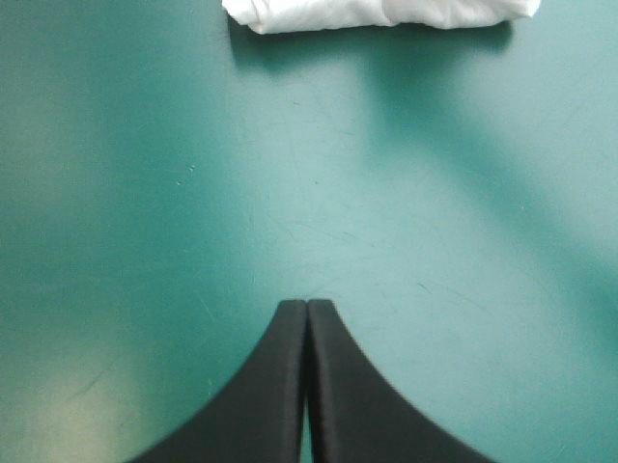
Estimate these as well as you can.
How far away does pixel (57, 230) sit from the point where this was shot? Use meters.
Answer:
approximately 0.320 m
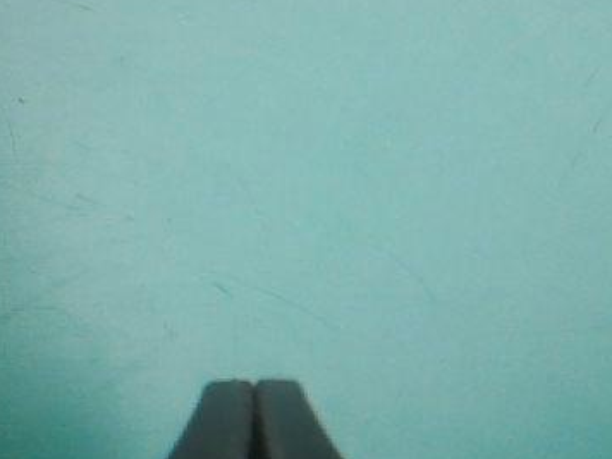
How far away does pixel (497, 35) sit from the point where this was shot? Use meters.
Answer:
approximately 0.372 m
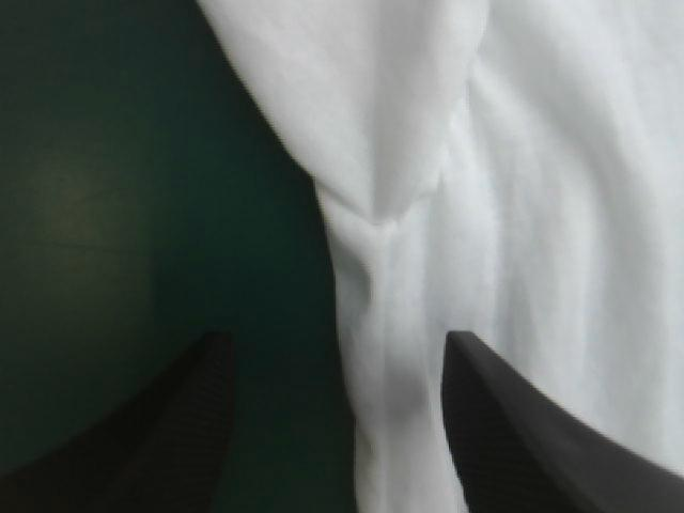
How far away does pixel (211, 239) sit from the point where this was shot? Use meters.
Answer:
approximately 0.126 m
